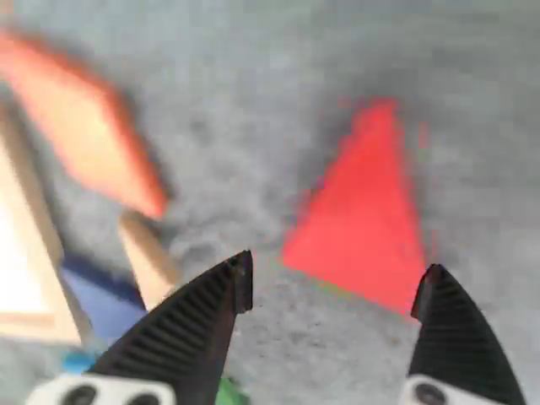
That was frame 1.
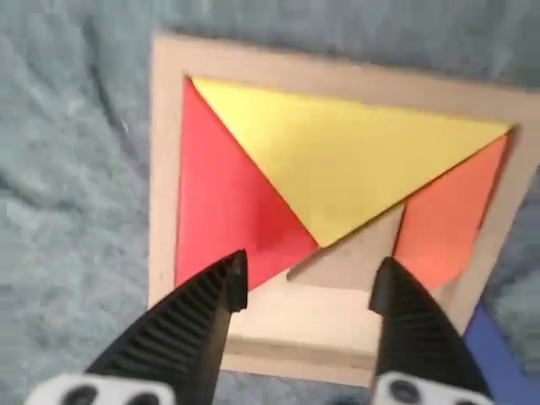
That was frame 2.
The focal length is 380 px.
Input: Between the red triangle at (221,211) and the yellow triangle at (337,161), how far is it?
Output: Somewhere around 1.7 in.
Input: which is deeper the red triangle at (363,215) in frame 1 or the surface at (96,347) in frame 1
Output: That's the surface at (96,347) in frame 1.
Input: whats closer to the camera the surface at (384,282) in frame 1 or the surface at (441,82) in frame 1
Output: The surface at (441,82) in frame 1 is nearer the lens.
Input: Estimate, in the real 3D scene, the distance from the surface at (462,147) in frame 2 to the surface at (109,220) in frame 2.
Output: Approximately 4.9 in.
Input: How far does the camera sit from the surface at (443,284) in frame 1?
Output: Looks like 4.2 in.
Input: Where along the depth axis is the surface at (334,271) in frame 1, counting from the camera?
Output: Estimated at 5.7 in.
